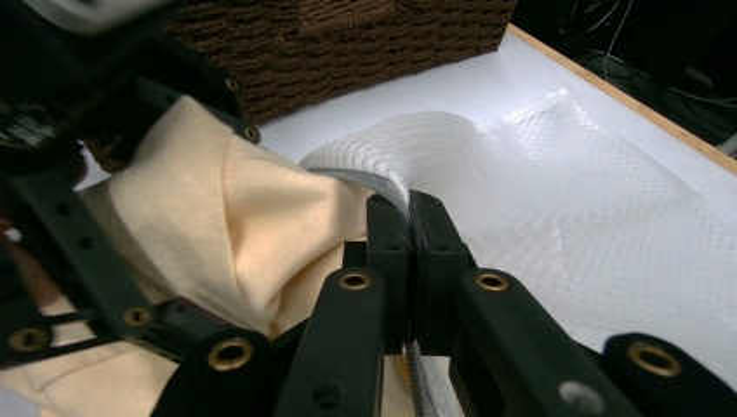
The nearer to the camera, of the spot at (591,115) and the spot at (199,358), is the spot at (199,358).
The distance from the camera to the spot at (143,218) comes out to 12.3 cm.
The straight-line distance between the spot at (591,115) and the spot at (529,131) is 7.0 cm.
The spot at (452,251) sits 7.9 cm from the camera.
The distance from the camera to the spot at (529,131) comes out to 31.0 cm.
